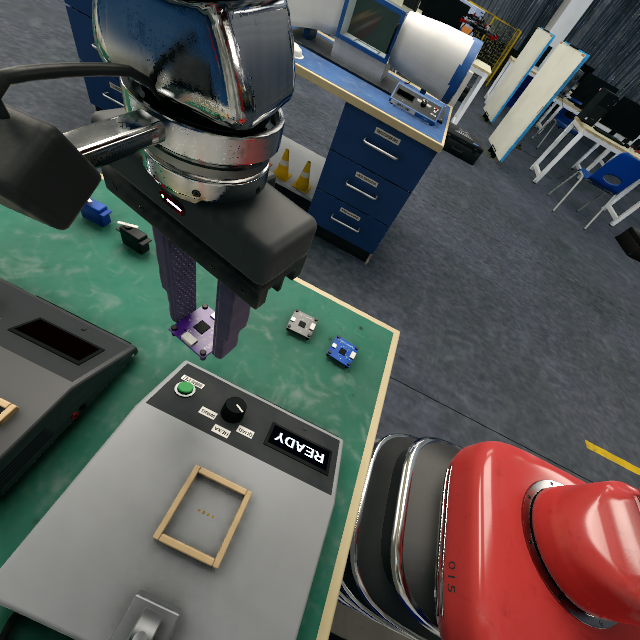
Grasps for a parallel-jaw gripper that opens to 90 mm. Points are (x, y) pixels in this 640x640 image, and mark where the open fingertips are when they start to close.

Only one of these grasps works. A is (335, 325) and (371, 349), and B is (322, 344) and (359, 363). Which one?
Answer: B

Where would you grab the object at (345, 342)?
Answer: [[325, 341], [358, 361]]

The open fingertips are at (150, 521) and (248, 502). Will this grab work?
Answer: No

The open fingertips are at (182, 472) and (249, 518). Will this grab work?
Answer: Yes

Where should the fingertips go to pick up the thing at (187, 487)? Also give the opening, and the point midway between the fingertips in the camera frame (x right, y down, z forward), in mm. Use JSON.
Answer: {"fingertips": [[163, 500], [248, 525]], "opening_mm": 86, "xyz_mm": [-112, 191, 292]}

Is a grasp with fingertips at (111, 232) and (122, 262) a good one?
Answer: No

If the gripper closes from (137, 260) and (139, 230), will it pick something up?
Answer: Yes

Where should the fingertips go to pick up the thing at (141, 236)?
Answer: [[111, 229], [156, 255]]

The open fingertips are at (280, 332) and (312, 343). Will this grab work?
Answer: No

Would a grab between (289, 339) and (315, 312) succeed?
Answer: Yes

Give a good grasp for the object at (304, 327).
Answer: [[284, 315], [318, 332]]

